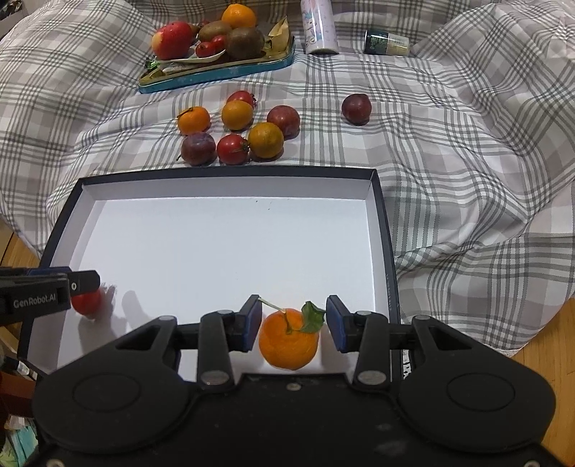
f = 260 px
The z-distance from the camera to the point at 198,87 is 402 mm.
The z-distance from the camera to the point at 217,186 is 256 mm.
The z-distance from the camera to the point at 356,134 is 307 mm.
